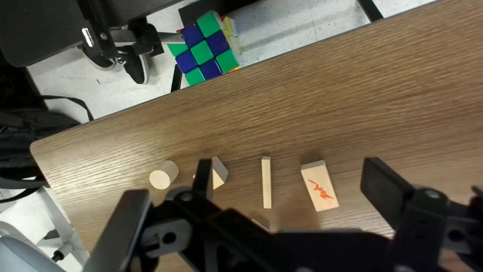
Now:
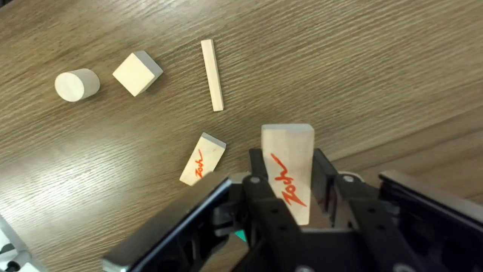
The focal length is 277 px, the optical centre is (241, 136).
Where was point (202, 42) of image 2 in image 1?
[262, 159]
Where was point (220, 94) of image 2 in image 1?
[271, 196]
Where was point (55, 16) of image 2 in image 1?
[155, 123]
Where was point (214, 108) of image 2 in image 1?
[264, 206]
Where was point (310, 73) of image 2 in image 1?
[344, 192]
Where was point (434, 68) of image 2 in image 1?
hidden
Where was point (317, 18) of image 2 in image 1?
[354, 155]
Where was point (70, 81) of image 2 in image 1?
[161, 176]
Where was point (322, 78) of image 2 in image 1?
[353, 197]
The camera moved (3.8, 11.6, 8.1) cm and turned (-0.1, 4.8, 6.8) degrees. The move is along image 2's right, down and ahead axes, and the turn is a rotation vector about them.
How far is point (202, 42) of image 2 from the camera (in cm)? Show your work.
Same point in image 1: (262, 159)
Lens distortion: small
With the camera's turn undone = (262, 159) rotated by (0.1, -4.8, -6.8) degrees = (241, 157)
Disparity in y = 157 - 42 = 115 px
Pixels from centre = 157 - 136 = 21 px
Depth = (focal length * move down - pixels from centre * move ahead) / disparity = (277 * 11.6 - 21 * 8.1) / 115 = (3213.2 - 170.1) / 115 = 3043.1 / 115 = 26.5 cm
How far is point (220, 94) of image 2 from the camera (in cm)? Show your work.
Same point in image 1: (271, 196)
Lens distortion: small
With the camera's turn undone = (271, 196) rotated by (0.1, -4.8, -6.8) degrees = (255, 193)
Disparity in y = 193 - 94 = 99 px
Pixels from centre = 193 - 136 = 57 px
Depth = (focal length * move down - pixels from centre * move ahead) / disparity = (277 * 11.6 - 57 * 8.1) / 99 = (3213.2 - 461.7) / 99 = 2751.5 / 99 = 27.8 cm
